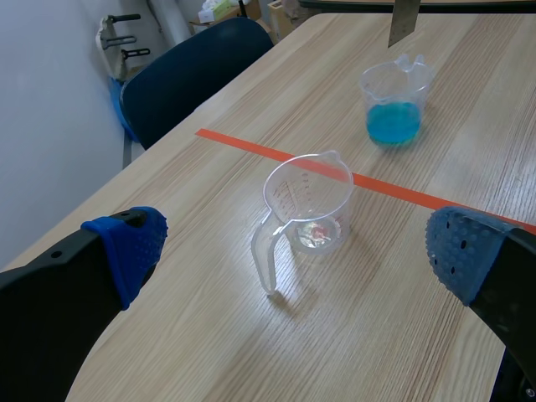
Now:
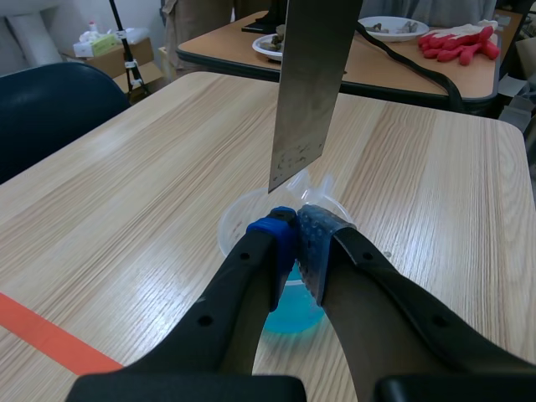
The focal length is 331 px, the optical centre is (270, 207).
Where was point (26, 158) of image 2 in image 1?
[215, 84]
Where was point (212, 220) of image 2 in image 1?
[344, 100]
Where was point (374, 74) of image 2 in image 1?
out of view
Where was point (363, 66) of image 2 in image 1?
out of view
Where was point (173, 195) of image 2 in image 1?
[318, 90]
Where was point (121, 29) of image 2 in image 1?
out of view
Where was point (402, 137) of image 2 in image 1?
[486, 40]
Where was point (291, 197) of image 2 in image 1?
[397, 68]
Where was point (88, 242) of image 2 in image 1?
[273, 116]
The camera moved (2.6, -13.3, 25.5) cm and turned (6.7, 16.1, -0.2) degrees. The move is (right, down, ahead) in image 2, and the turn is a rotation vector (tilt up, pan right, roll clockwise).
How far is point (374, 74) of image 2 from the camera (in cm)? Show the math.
Same point in image 1: out of view, so can't triangulate
Estimated depth: about 62.1 cm
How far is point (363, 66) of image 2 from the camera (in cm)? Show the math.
Same point in image 1: out of view, so can't triangulate
Estimated depth: about 65.4 cm
